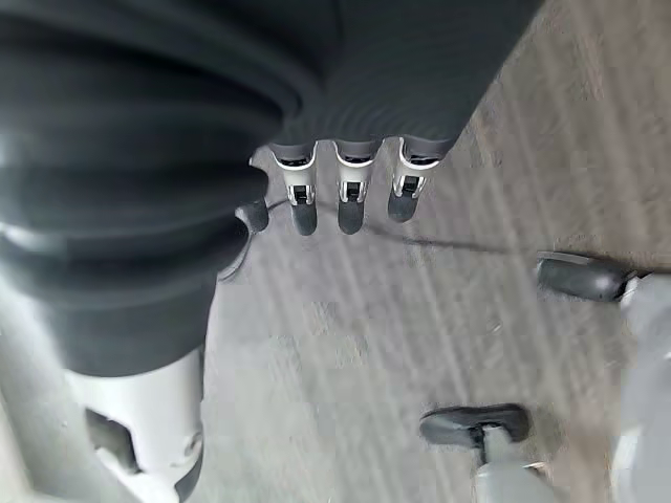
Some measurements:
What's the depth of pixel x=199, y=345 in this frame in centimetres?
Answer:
6.7
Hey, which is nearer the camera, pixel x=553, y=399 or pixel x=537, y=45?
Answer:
pixel x=537, y=45
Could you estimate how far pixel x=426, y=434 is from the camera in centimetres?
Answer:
65.8
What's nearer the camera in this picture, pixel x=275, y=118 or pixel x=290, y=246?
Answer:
pixel x=275, y=118
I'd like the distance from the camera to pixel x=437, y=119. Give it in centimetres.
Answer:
9.6
